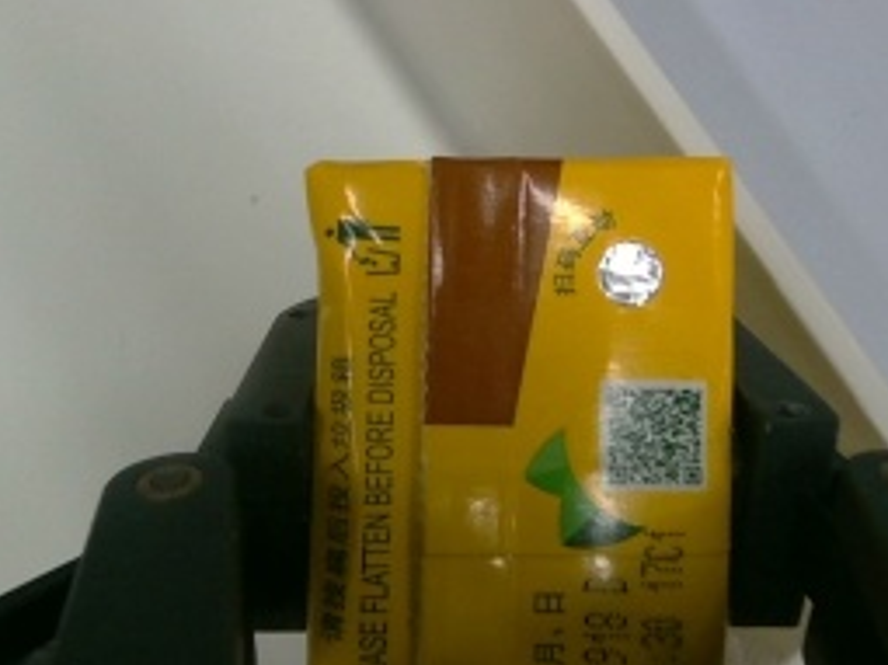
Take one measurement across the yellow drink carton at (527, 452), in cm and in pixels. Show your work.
Physical size ≈ 4.2 cm
Endpoints: (315, 452), (733, 452)
Apparent size = 733 − 315 = 418 px
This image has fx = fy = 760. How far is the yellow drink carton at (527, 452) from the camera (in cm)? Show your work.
Distance from the camera = focal length × physical size ÷ apparent size = 760 × 4.2 ÷ 418 = 7.6 cm
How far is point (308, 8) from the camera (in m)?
0.198
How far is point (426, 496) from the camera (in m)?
0.075
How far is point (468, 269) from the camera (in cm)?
7.6
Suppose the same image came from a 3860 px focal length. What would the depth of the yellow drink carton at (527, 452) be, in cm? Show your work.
Distance from the camera = focal length × physical size ÷ apparent size = 3860 × 4.2 ÷ 418 = 38.8 cm
